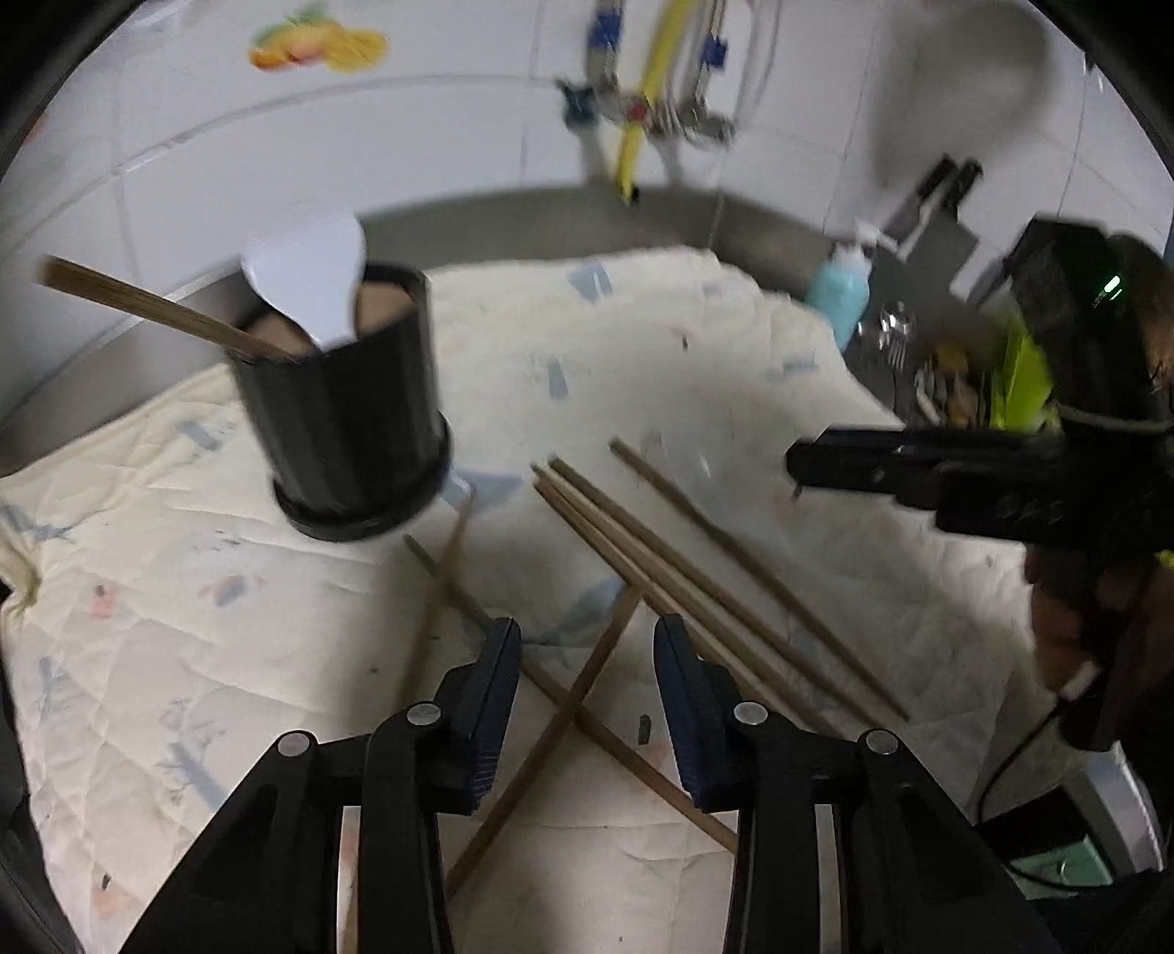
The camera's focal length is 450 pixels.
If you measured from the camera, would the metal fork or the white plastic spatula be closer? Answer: The white plastic spatula.
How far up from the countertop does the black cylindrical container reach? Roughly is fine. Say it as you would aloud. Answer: Four inches.
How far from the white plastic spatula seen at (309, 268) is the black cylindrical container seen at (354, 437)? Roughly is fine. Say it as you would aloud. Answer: Four inches.
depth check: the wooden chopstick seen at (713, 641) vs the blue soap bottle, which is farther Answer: The blue soap bottle.
